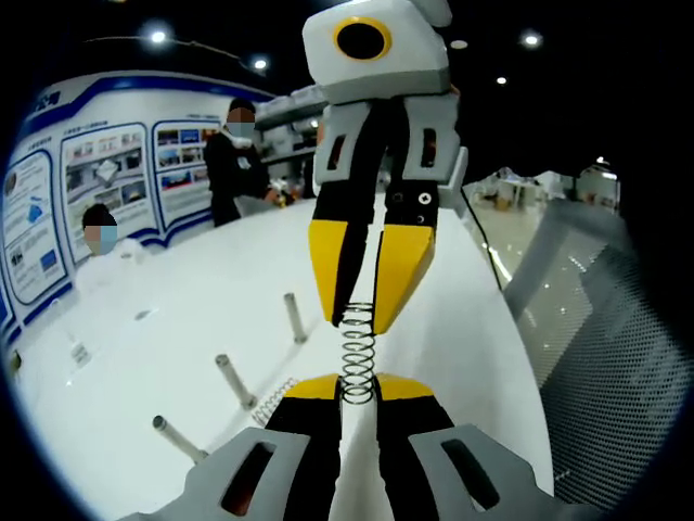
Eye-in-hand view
[INFO] the point at (272, 103) z distance from camera: 209 centimetres
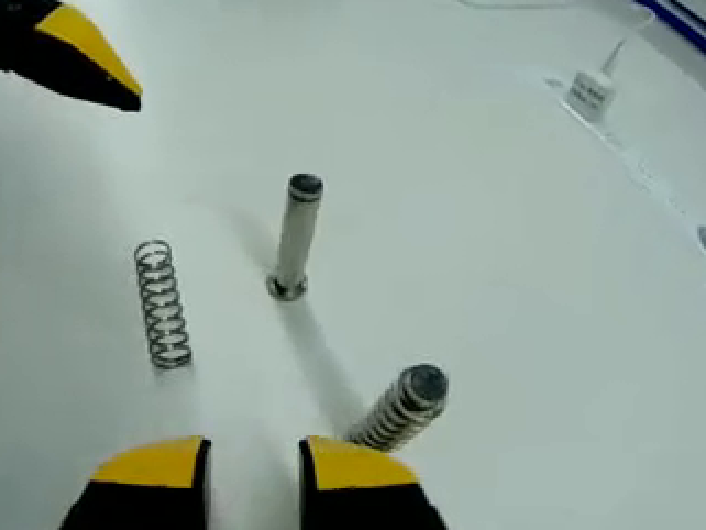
[INFO] the bare pin at (298, 236) z distance from camera: 16 centimetres
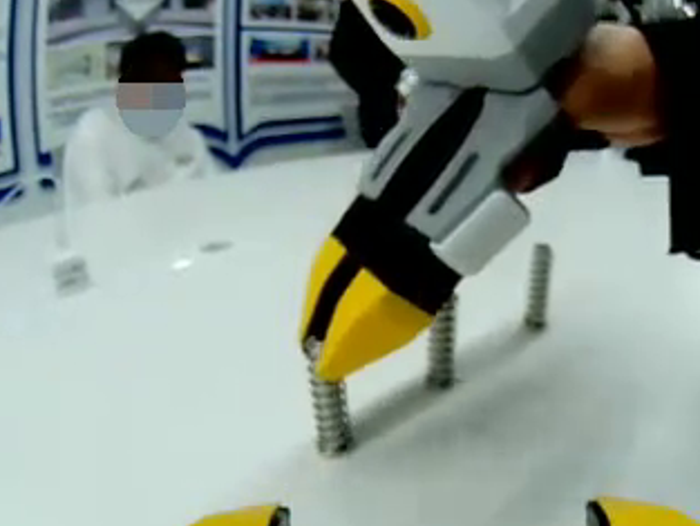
[INFO] the point at (689, 486) z distance from camera: 15 centimetres
